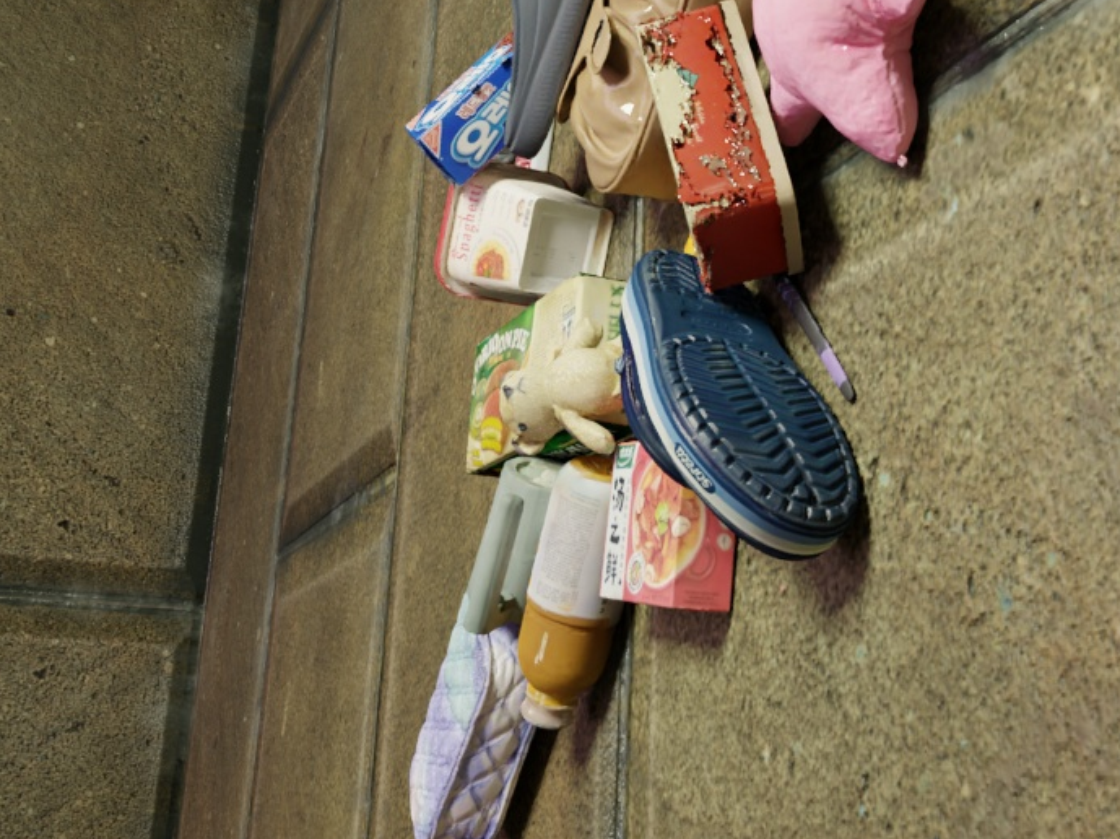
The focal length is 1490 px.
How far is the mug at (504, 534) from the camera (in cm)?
108.9
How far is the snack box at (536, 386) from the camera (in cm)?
116.5
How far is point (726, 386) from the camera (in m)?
0.811
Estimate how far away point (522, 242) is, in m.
1.159
